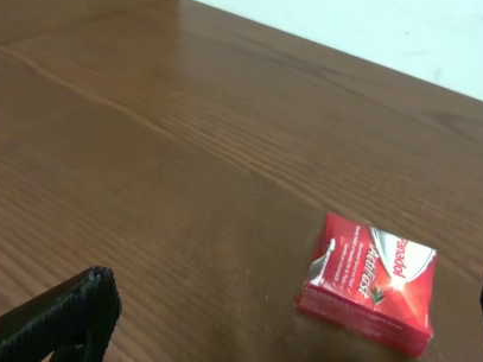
I want to know the distance between the gripper fingertips and the red box @ 368,284. Use millimeters.
Answer:
170 millimeters.
